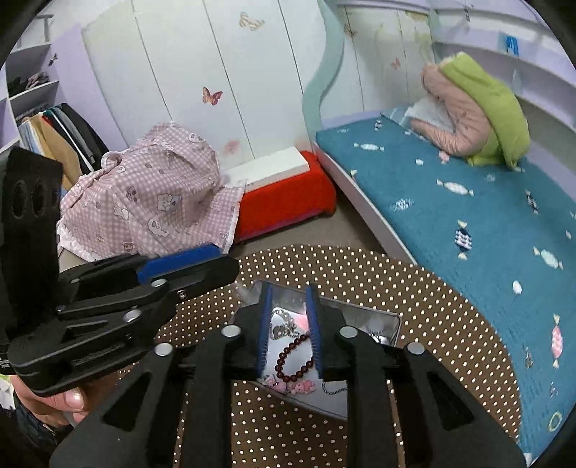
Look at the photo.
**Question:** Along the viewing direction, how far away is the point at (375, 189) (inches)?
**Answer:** 32.0 in

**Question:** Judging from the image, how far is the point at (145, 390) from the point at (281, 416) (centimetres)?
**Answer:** 18.2 cm

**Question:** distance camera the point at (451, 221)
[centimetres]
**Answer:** 60.1 cm

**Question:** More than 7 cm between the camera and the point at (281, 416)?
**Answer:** Yes

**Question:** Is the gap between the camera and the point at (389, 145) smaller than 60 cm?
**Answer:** No

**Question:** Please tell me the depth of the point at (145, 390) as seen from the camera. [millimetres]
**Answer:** 49 mm

